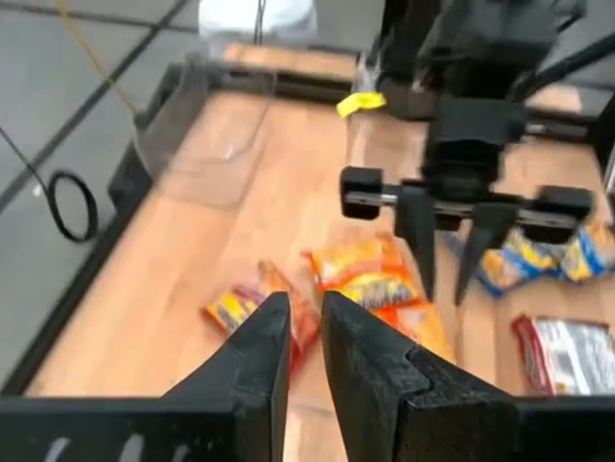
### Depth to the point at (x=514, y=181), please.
72.0 cm

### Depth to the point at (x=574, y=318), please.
56.8 cm

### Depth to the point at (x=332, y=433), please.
45.9 cm

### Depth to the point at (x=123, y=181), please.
67.5 cm

